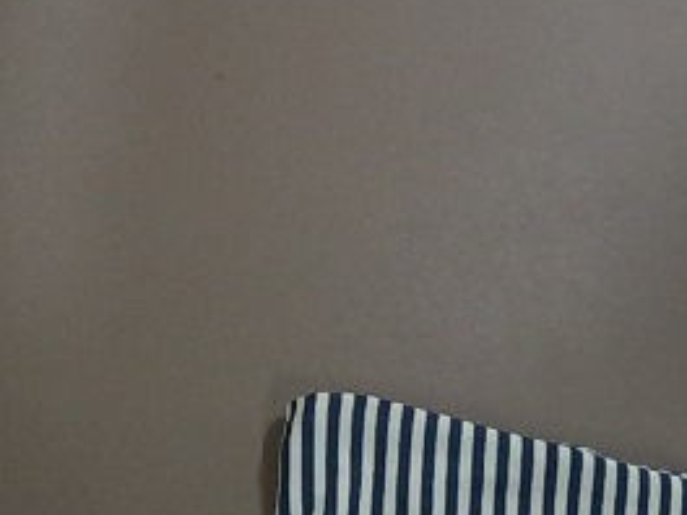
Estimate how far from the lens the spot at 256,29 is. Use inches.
14.9 inches
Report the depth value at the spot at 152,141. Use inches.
13.7 inches
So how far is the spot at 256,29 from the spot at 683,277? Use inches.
6.1 inches
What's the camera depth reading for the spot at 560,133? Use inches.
15.5 inches
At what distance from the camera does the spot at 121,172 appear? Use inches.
13.4 inches
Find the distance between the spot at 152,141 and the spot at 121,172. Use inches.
0.6 inches
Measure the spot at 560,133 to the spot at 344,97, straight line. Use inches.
2.9 inches
